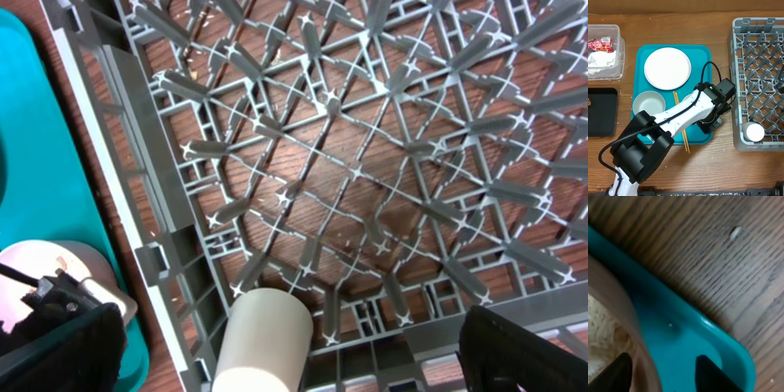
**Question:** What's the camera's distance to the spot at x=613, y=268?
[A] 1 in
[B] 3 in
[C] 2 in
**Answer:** [B] 3 in

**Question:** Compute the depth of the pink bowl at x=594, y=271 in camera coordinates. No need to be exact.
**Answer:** 3 in.

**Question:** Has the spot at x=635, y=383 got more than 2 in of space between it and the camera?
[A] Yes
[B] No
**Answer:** [A] Yes

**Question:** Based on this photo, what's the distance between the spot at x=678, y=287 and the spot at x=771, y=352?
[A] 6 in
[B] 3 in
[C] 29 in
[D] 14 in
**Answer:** [B] 3 in

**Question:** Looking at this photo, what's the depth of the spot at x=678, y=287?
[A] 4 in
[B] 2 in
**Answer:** [A] 4 in

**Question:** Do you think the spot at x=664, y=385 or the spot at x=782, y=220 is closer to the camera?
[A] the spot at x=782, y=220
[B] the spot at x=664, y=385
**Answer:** [A] the spot at x=782, y=220

